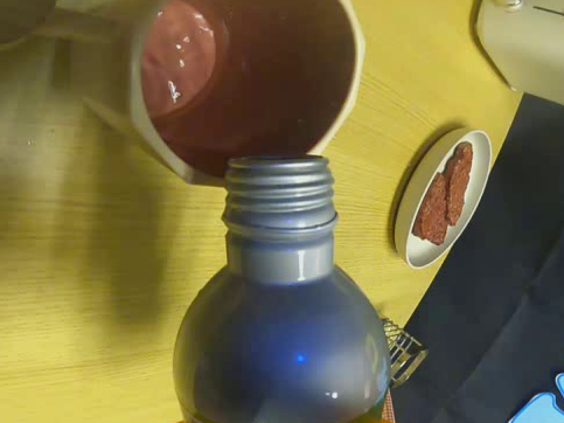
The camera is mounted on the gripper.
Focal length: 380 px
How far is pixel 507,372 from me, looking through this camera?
Roughly 59.4 centimeters.
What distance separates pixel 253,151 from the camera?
The camera is 16.0 centimeters from pixel 253,151.
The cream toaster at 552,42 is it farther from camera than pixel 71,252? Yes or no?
Yes.
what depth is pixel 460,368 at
It's about 65.5 centimeters away.
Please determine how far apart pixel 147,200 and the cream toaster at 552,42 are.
About 43.4 centimeters.
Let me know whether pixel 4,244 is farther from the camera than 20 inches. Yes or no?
No.
